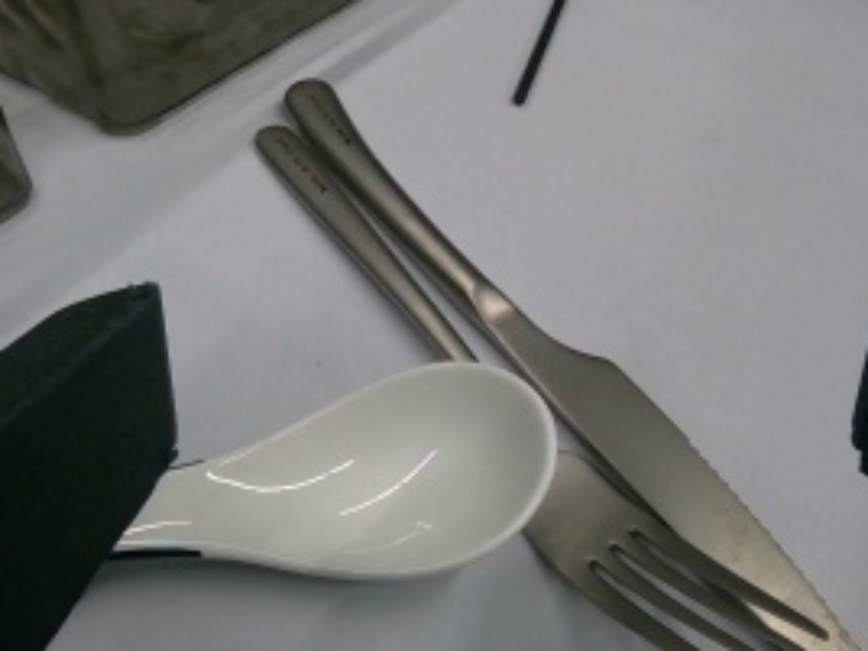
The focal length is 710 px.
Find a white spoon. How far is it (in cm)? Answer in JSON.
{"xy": [396, 484], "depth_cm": 13.9}
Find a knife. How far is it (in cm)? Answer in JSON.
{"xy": [613, 416], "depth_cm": 16.3}
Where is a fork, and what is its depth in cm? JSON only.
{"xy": [610, 545], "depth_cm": 14.2}
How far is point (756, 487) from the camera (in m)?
0.160
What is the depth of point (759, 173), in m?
0.241
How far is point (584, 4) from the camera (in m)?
0.311
